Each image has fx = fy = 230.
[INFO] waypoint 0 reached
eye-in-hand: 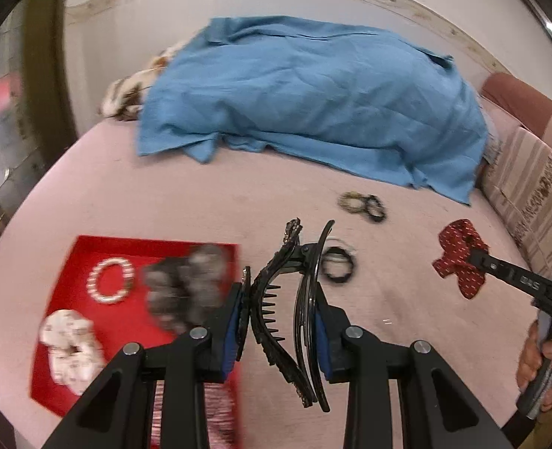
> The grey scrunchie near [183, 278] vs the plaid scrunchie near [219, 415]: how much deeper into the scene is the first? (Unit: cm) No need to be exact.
6
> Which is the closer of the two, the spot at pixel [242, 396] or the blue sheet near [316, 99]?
spot at pixel [242, 396]
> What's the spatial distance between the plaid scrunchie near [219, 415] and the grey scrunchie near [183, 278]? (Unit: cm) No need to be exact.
13
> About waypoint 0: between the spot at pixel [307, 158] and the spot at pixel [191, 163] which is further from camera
spot at pixel [307, 158]
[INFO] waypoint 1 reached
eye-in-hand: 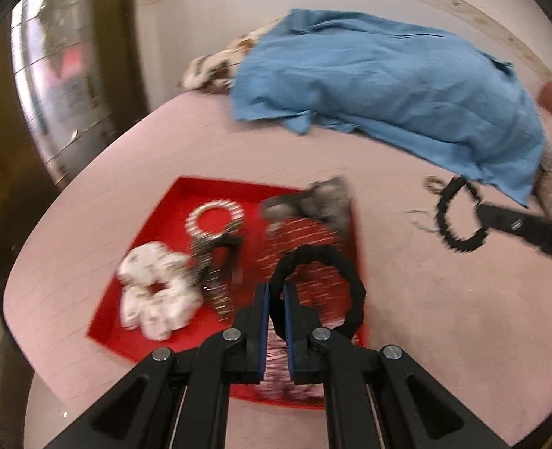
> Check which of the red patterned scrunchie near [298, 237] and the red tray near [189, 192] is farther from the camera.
red tray
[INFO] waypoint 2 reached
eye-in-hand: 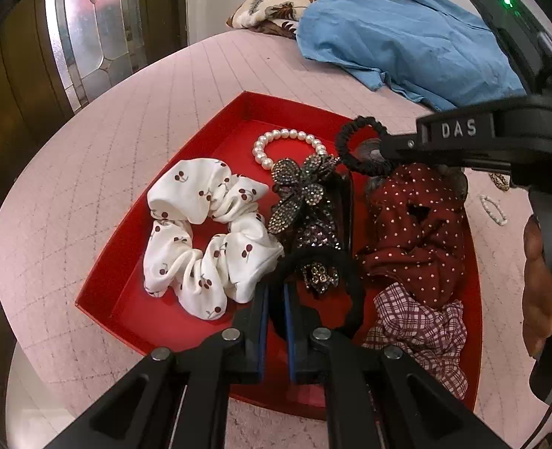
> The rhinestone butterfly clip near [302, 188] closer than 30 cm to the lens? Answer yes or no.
yes
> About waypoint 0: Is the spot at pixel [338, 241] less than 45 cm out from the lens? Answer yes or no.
yes
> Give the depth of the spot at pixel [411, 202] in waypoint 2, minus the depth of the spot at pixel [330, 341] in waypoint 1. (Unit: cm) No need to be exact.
5
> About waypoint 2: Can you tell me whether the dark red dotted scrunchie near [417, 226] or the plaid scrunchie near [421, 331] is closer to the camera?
plaid scrunchie
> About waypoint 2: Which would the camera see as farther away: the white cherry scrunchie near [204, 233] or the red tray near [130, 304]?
white cherry scrunchie
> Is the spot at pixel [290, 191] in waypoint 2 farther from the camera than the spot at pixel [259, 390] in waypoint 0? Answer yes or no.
no
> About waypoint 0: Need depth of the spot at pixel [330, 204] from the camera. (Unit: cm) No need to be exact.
40
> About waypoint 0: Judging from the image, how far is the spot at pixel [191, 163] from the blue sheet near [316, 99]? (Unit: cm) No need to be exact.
30
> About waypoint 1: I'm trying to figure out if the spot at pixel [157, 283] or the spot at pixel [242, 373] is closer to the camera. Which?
spot at pixel [242, 373]
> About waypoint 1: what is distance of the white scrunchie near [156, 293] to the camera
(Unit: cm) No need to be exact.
18
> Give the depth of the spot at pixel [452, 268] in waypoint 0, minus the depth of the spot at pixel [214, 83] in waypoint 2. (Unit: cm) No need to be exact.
-11
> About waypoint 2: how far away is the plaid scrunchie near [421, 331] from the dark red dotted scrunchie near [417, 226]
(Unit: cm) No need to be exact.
6
